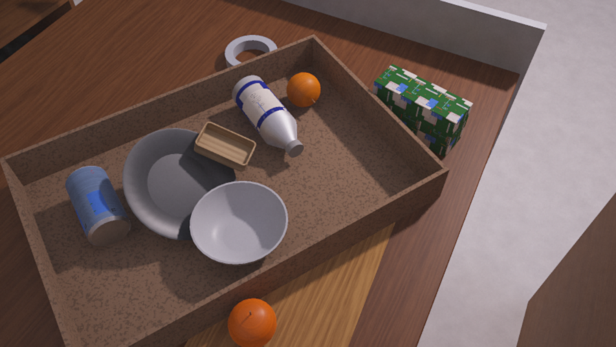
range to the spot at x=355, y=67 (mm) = 1099
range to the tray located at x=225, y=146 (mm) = 892
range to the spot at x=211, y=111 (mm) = 1016
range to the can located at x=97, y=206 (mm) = 801
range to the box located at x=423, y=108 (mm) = 906
